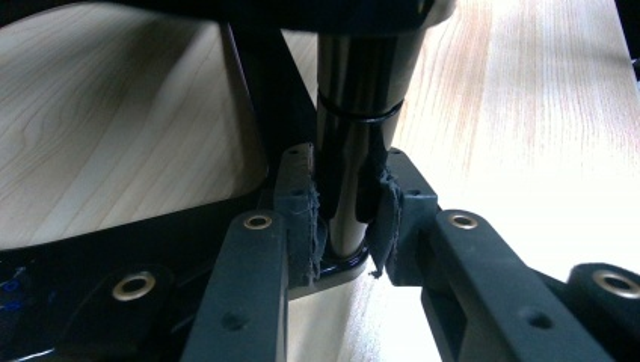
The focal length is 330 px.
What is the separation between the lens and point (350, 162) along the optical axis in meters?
0.081

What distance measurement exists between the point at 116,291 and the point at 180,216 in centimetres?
6.0

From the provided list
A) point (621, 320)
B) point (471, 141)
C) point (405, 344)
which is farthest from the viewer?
point (471, 141)

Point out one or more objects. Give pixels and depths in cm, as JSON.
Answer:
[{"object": "glossy black post", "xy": [355, 113], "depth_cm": 7.2}]

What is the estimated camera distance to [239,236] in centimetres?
7.0

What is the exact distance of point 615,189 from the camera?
14.4cm

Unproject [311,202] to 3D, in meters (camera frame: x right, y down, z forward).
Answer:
(-0.002, 0.006, 0.084)

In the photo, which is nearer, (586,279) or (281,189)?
(586,279)

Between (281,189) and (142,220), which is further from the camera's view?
(142,220)

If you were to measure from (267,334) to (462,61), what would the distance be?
19.7 centimetres

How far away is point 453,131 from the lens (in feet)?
0.526

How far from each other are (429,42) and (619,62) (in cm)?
11.5

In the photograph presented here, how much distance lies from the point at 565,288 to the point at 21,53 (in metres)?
0.265

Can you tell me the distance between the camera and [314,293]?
0.350 ft

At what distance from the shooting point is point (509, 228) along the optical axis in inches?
5.16

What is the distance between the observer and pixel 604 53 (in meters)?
0.202

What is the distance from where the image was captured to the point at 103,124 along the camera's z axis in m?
0.156

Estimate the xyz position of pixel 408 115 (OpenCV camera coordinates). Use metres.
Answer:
(0.046, -0.033, 0.166)
